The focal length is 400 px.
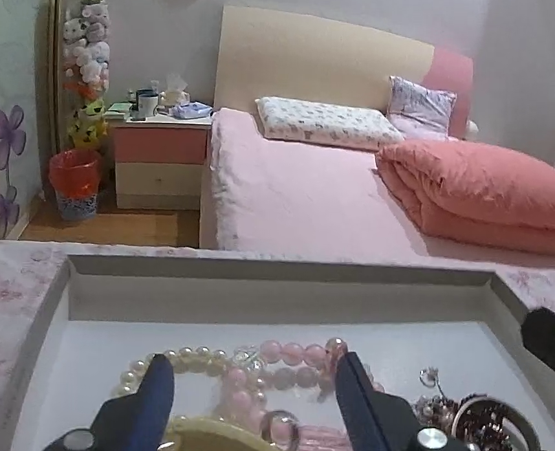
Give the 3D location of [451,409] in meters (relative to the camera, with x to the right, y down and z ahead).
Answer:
(0.102, 0.103, 0.195)

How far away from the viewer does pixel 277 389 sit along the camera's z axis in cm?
20.2

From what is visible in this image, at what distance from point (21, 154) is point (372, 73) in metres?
1.800

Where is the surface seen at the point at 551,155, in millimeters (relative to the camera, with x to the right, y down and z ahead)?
(2083, -586, 2476)

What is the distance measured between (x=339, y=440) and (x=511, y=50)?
2.749 metres

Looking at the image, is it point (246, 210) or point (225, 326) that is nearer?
point (225, 326)

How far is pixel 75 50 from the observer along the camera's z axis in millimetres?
1579

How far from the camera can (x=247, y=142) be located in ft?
5.185

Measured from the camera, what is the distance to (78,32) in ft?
5.071

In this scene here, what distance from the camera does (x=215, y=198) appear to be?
1.207 metres

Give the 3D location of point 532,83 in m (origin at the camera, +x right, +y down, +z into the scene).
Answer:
(1.756, -1.019, 2.208)

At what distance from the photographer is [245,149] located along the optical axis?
151.3cm

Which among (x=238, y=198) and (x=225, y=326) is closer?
(x=225, y=326)

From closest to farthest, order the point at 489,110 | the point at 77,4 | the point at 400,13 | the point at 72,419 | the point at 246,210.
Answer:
the point at 72,419
the point at 246,210
the point at 77,4
the point at 400,13
the point at 489,110

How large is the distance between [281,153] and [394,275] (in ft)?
4.216

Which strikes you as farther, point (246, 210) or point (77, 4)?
point (77, 4)

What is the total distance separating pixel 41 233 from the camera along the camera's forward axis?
5.191 ft

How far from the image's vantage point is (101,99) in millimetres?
1769

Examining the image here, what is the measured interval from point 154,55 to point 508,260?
183.2cm

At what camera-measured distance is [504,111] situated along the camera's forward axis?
227.3 cm

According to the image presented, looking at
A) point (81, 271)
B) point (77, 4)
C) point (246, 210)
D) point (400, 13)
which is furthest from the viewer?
point (400, 13)

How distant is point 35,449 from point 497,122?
9.184 feet

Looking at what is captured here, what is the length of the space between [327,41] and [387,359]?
1982 millimetres
